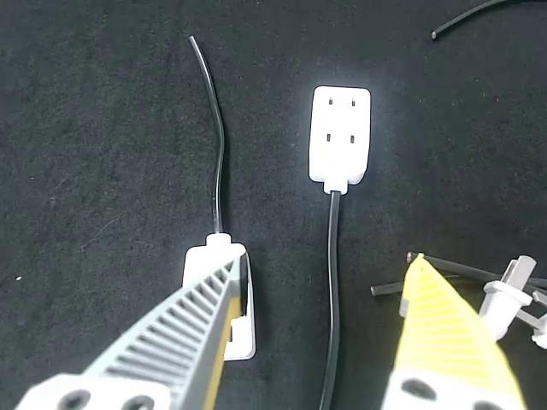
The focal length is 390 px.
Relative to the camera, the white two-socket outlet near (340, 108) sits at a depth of 19.6 cm.
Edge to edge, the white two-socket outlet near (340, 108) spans 2.9 cm.
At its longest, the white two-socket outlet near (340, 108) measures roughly 5.3 cm.
